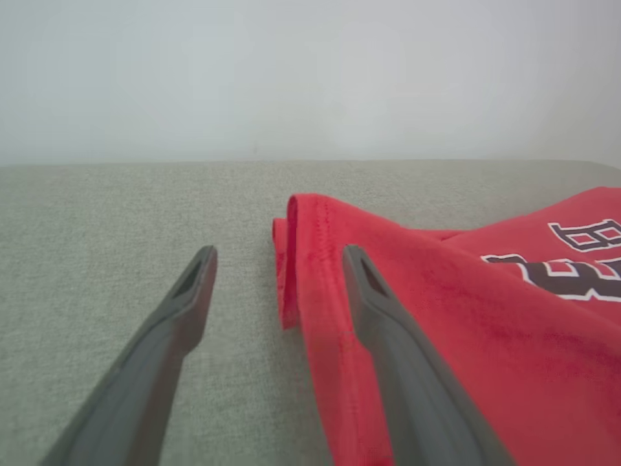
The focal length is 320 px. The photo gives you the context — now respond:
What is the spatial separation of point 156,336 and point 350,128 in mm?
466

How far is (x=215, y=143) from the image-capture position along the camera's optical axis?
43.2cm

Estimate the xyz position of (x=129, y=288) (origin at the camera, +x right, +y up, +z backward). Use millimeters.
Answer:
(-97, -30, -157)

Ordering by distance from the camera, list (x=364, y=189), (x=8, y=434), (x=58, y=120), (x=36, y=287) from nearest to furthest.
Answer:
1. (x=8, y=434)
2. (x=36, y=287)
3. (x=364, y=189)
4. (x=58, y=120)

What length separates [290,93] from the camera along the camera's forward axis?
0.422 metres

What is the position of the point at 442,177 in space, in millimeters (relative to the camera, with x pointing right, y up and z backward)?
(144, 60, -360)

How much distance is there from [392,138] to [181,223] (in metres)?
0.414

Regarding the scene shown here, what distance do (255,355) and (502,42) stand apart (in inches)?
21.83

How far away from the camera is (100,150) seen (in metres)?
0.385

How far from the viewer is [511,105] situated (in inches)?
21.89

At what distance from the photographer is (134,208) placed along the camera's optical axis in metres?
0.207

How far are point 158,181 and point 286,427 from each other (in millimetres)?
205

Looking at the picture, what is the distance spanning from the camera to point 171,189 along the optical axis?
0.774 feet

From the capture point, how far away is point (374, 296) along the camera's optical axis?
0.084 meters

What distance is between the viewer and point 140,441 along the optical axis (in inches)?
2.11

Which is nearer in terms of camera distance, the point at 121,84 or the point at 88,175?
the point at 88,175

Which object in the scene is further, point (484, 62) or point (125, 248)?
point (484, 62)

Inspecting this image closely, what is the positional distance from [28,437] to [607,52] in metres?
0.835

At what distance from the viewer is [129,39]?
323 mm

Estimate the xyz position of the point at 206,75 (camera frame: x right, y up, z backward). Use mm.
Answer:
(-127, 192, -373)

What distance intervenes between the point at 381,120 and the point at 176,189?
36.1cm

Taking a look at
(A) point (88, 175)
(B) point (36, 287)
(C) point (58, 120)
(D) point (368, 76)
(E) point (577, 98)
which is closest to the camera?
(B) point (36, 287)

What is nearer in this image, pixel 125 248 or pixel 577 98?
pixel 125 248
